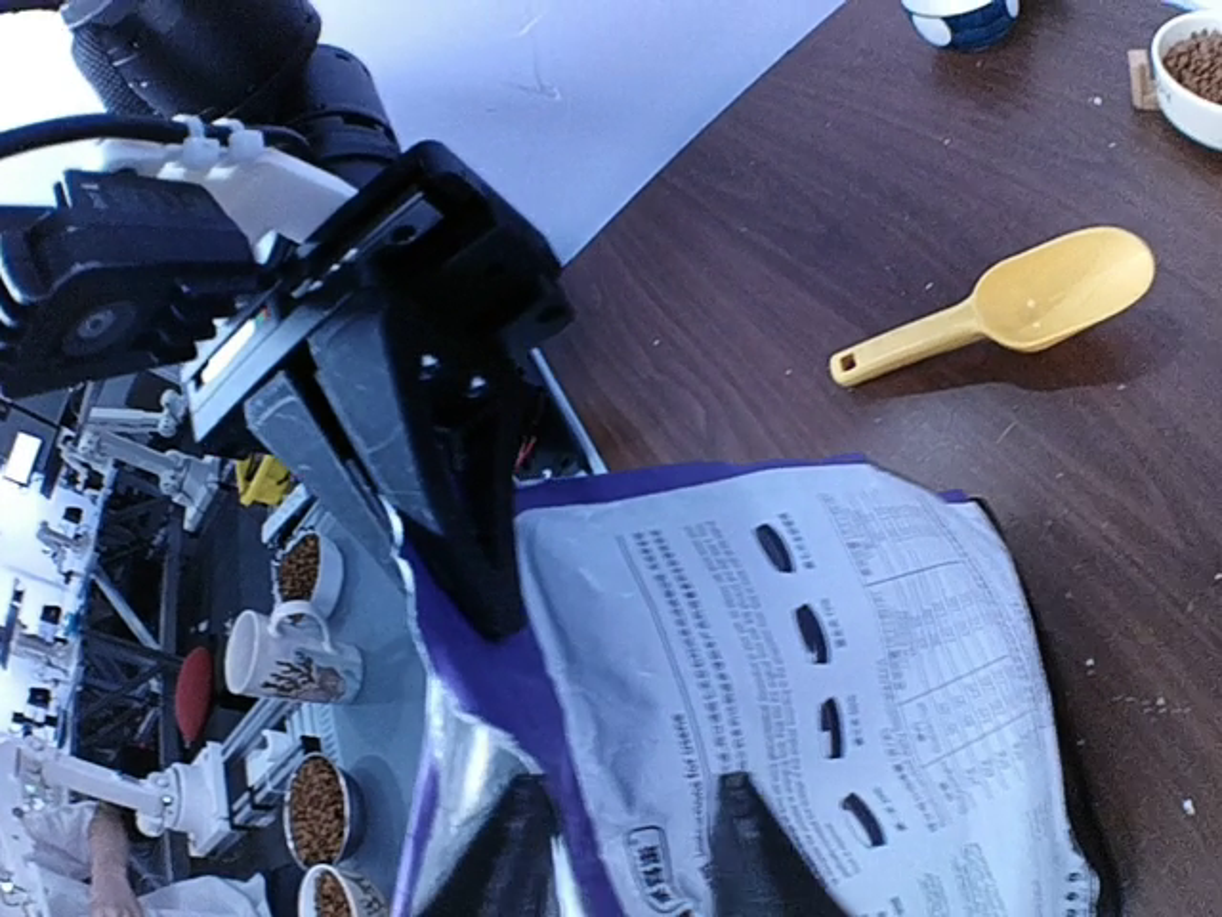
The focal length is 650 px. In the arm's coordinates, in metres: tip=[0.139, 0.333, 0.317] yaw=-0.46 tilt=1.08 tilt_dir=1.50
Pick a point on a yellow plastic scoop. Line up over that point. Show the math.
Yellow plastic scoop: at (1045, 295)
Going straight down, the gripper lands at: (807, 792)
Offset right in the picture ~ 0.139 m
Offset up in the picture ~ 0.270 m
Picture right, in the arm's axes = (cos(yaw), sin(yaw)) = (cos(-0.46), sin(-0.46)) = (0.896, -0.444)
Picture up, in the arm's axes = (-sin(yaw), cos(yaw)) = (0.444, 0.896)
Move = offset right * picture right + offset up * picture up = 0.139 * (0.896, -0.444) + 0.270 * (0.444, 0.896) = (0.244, 0.180) m
New position = tip + move = (0.139, 0.333) + (0.244, 0.180) = (0.383, 0.513) m
Distance to move = sqrt(0.244**2 + 0.180**2) = 0.303 m
Lined up already (within 0.02 m)? 0.303 >= 0.02, so no
